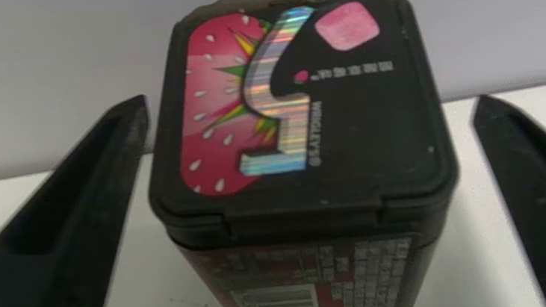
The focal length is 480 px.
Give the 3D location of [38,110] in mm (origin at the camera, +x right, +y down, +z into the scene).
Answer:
(-73, -14, 149)

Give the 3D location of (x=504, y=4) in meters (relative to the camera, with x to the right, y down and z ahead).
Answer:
(0.067, -0.043, 0.137)

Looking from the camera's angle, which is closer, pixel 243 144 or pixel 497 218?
pixel 243 144

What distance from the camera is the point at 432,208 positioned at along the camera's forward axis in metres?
0.062

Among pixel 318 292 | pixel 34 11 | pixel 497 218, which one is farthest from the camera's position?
pixel 497 218

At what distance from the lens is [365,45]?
0.244 ft

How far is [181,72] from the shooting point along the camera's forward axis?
76 millimetres

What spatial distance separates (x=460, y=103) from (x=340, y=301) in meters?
0.105

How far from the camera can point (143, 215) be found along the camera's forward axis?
0.531 ft

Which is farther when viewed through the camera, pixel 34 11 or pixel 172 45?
pixel 34 11

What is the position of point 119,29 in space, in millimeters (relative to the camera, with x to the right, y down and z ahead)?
(-41, -33, 127)

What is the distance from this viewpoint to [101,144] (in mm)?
103

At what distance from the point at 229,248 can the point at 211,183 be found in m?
0.010

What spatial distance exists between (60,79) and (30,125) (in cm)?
2.6

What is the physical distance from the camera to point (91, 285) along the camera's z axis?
8.3cm

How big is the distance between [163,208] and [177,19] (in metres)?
0.075

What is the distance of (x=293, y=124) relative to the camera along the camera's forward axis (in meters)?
0.069

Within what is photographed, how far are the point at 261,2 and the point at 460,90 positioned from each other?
10.9 cm

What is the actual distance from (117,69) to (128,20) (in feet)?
0.062

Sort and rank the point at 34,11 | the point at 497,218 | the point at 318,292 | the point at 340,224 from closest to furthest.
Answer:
the point at 340,224 < the point at 318,292 < the point at 34,11 < the point at 497,218

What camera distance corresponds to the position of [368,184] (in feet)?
0.206

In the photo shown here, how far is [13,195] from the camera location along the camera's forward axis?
172mm

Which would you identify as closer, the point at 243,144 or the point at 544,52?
the point at 243,144
